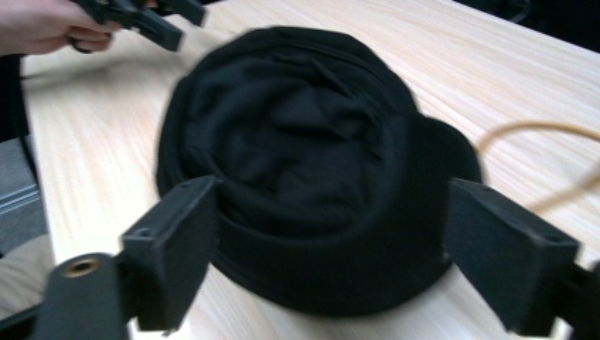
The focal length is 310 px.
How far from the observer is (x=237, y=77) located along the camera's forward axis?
0.245 metres

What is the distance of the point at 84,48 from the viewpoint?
347mm

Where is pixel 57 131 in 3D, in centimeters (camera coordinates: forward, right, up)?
(31.4, -24.9, 4.0)

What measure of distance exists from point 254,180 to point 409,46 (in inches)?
12.24

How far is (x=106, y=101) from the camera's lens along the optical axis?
344 mm

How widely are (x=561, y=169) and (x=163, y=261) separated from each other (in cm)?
32.2

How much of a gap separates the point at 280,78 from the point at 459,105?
0.195m

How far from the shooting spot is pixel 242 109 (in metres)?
0.232

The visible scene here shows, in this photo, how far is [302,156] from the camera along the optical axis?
23.5cm

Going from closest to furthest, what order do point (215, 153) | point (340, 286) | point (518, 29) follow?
point (340, 286) → point (215, 153) → point (518, 29)

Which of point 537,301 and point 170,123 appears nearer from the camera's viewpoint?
point 537,301

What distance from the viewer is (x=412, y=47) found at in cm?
40.1

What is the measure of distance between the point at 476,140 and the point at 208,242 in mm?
281

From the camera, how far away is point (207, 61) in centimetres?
26.0

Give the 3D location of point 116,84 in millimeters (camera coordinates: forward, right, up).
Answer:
(366, -219, 102)

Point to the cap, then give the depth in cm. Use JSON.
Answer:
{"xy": [304, 142], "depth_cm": 24.1}

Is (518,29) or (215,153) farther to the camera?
(518,29)

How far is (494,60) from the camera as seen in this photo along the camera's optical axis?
0.378 m
